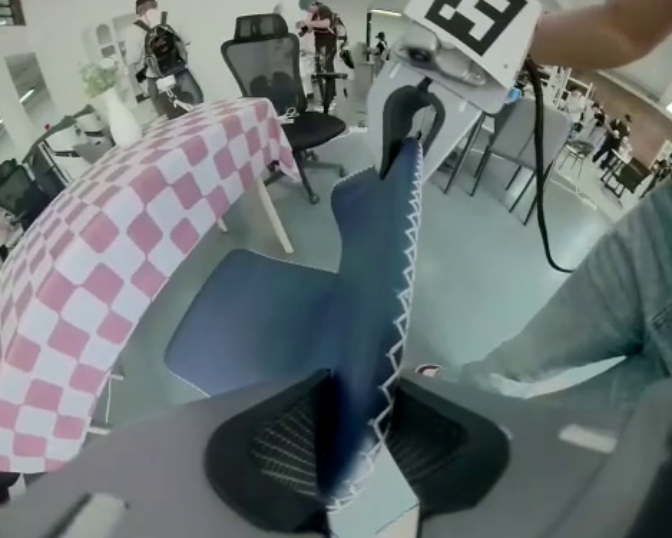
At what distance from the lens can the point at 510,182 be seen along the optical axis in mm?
1429

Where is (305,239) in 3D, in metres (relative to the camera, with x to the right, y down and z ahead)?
(-0.176, -0.171, 1.245)

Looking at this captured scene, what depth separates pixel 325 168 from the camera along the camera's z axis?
1.64 meters

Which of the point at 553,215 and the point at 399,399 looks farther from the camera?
the point at 553,215

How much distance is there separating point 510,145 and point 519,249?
672mm

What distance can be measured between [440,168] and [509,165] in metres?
0.95

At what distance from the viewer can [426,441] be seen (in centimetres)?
6.7

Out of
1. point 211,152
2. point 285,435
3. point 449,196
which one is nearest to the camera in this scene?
point 285,435

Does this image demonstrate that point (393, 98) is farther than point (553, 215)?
No

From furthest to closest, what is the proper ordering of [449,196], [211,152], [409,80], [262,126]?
1. [449,196]
2. [262,126]
3. [211,152]
4. [409,80]

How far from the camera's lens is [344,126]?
122.7 cm

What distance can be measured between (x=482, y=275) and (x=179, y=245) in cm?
133.9

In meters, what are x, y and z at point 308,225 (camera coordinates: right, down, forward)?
(-0.169, -0.269, 1.311)

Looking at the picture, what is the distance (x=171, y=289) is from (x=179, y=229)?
0.86m

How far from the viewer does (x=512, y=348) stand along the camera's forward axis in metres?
0.40

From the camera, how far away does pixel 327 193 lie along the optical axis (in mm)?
1489

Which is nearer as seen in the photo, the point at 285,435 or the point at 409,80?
the point at 285,435

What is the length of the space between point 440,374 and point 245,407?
83.2cm

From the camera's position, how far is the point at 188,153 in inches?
16.89

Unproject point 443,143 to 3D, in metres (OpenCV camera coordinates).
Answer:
(0.092, -0.110, 0.158)

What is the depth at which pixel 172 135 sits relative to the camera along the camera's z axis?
1.583ft

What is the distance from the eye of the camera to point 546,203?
4.526 feet

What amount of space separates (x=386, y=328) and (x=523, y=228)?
70.11 inches
